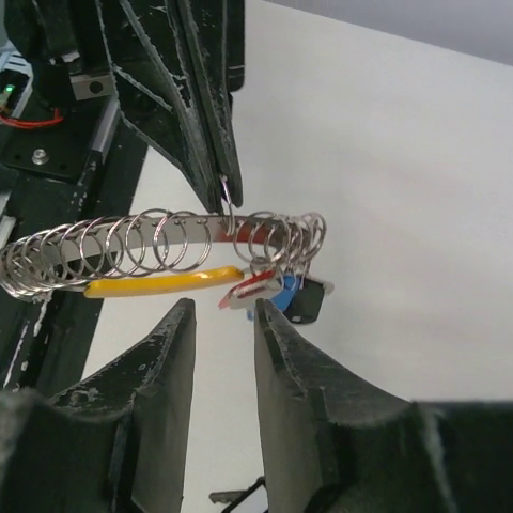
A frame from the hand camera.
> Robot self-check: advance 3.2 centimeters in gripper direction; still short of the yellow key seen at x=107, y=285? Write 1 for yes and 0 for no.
0
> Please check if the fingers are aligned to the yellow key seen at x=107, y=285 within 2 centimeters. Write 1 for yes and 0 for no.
0
